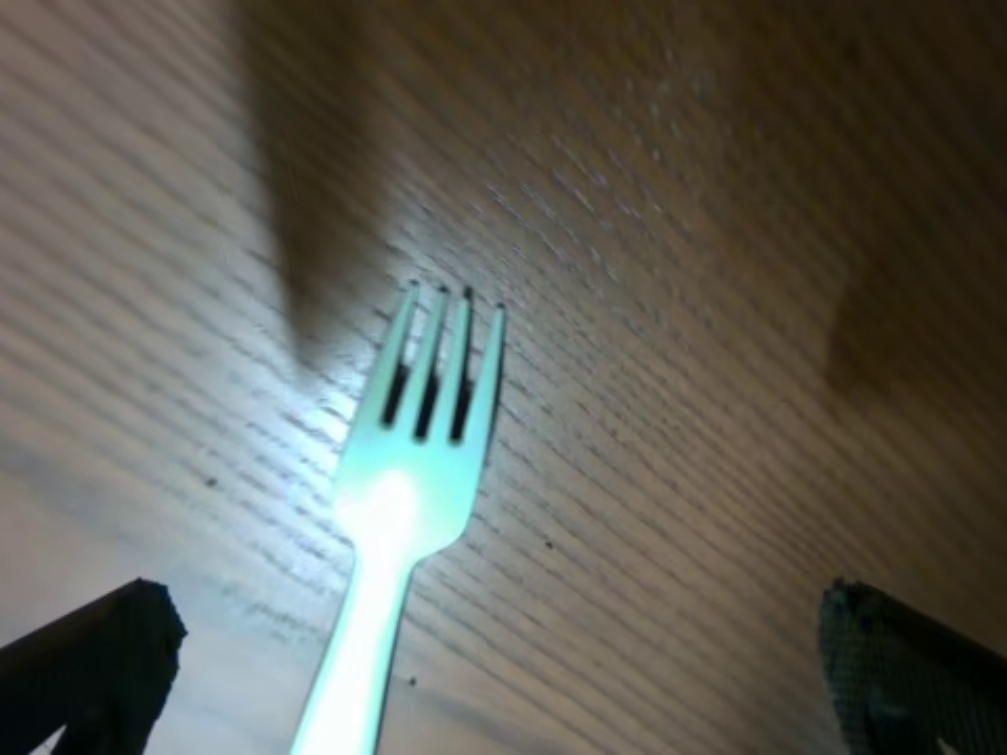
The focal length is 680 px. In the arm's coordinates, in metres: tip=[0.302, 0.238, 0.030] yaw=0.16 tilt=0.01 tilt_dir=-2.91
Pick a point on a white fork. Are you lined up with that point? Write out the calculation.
White fork: at (410, 470)
Spot straight below the gripper: (490, 482)
Gap right in the image ≈ -0.014 m
Gap up in the image ≈ 0.003 m
Image right, in the arm's axes = (cos(yaw), sin(yaw)) = (cos(0.16), sin(0.16)) = (0.987, 0.159)
Image up, in the arm's axes = (-sin(yaw), cos(yaw)) = (-0.159, 0.987)
Move = gap right × image right + gap up × image up = -0.014 × (0.987, 0.159) + 0.003 × (-0.159, 0.987) = (-0.014, 0.001) m
Goal = tip + move = (0.302, 0.238) + (-0.014, 0.001) = (0.288, 0.239) m
Length of the move = √((-0.014)² + 0.001²) = 0.014 m
Lined up (within 0.02 m)? 0.014 < 0.02, so yes
